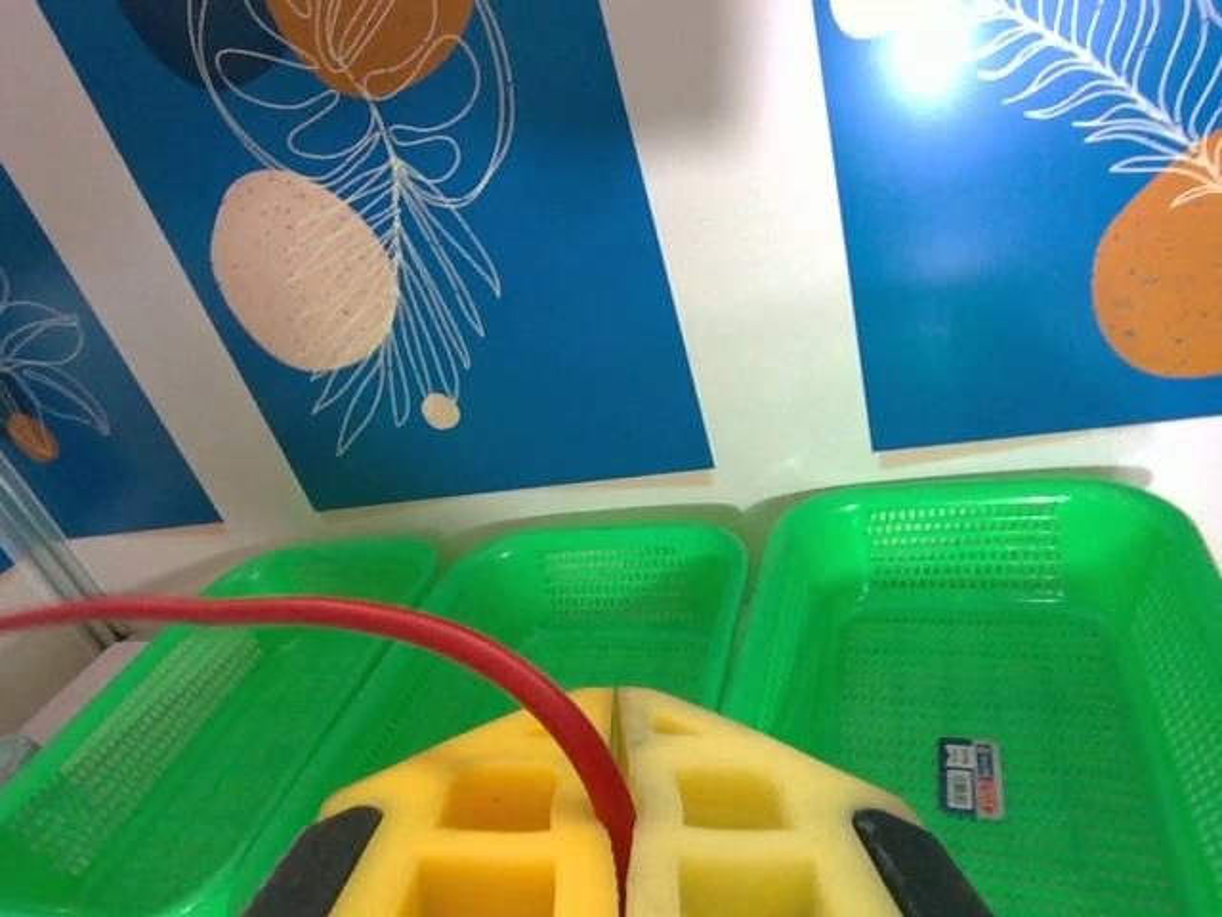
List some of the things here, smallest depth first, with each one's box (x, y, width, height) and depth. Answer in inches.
1. blue botanical poster: [815, 0, 407, 449]; 17.9 in
2. green plastic basket: [726, 480, 496, 437]; 20.8 in
3. blue botanical poster: [40, 0, 672, 508]; 22.7 in
4. green plastic basket: [0, 539, 437, 378]; 24.9 in
5. green plastic basket: [239, 523, 509, 373]; 25.2 in
6. blue botanical poster: [0, 170, 218, 367]; 30.9 in
7. metal pole: [0, 449, 130, 199]; 34.4 in

